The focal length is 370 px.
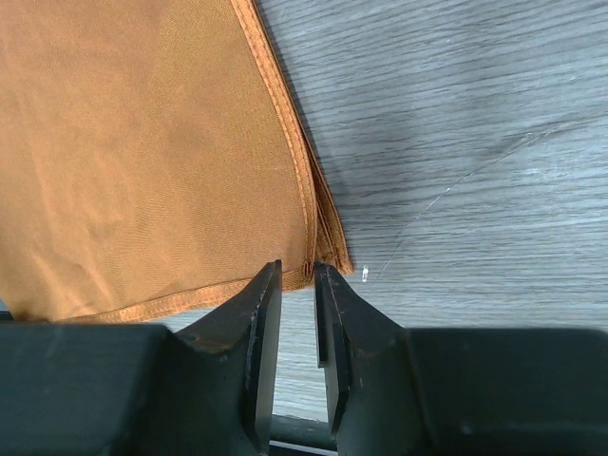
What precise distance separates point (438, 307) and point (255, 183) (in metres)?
0.099

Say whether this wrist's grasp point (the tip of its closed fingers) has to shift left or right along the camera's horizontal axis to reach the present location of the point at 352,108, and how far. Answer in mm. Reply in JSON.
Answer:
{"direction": "right", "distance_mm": 22}

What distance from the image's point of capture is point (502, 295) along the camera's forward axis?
153 millimetres

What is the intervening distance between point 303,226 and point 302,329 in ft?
0.200

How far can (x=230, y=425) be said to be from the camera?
0.215ft

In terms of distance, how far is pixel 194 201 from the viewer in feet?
0.605

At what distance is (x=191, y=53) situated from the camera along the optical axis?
159 millimetres

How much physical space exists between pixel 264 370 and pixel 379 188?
0.090 meters

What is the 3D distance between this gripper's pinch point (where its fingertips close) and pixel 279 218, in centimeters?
3.3

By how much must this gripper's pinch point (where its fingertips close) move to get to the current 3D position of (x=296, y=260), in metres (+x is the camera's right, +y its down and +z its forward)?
(-0.001, -0.003, 0.024)

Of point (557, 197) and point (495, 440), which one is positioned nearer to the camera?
point (495, 440)

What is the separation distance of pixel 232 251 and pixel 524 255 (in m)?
0.130

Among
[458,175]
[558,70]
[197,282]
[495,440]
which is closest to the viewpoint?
[495,440]

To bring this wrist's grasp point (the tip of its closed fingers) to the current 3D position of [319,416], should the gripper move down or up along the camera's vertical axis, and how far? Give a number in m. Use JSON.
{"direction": "down", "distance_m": 0.092}

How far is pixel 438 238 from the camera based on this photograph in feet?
0.505

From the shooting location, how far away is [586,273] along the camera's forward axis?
0.456 feet

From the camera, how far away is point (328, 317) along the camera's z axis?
0.316 ft

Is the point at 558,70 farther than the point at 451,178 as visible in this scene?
No

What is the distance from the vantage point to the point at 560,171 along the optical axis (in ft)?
0.428

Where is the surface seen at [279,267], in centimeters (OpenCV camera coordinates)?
(-1.0, 1.5, 14.0)

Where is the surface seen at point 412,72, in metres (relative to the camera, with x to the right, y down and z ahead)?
(0.039, -0.057, 0.135)

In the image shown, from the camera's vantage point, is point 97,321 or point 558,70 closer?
point 558,70

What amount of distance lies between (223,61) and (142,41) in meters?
0.042

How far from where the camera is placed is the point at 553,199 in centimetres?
13.4

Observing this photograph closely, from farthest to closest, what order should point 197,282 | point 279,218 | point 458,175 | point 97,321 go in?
point 97,321, point 197,282, point 279,218, point 458,175

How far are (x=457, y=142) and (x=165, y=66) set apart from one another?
0.423ft

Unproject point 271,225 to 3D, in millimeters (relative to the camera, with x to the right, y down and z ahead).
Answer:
(-16, -1, 174)
